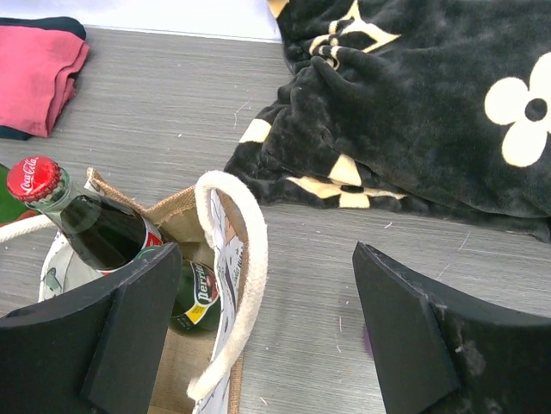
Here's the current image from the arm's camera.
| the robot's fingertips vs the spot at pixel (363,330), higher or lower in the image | higher |
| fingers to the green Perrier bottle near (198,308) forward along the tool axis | 1.3 inches |
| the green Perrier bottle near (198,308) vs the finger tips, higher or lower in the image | lower |
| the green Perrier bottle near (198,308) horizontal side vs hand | left |
